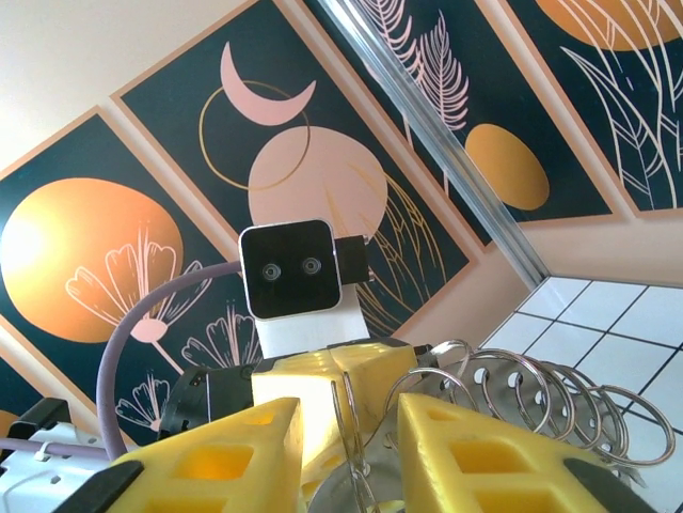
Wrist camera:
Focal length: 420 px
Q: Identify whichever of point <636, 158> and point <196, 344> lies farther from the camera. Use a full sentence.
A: Of point <636, 158> and point <196, 344>, the more remote from the camera is point <196, 344>.
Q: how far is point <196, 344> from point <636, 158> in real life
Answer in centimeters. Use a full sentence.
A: A string stretched from point <636, 158> to point <196, 344> would measure 69.0 cm.
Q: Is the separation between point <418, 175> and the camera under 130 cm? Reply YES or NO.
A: YES.
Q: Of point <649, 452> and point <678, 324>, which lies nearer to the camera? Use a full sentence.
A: Weighing point <649, 452> against point <678, 324> for camera distance, the nearer is point <649, 452>.
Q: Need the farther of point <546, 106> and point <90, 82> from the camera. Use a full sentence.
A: From the camera's viewpoint, the farther of point <546, 106> and point <90, 82> is point <90, 82>.
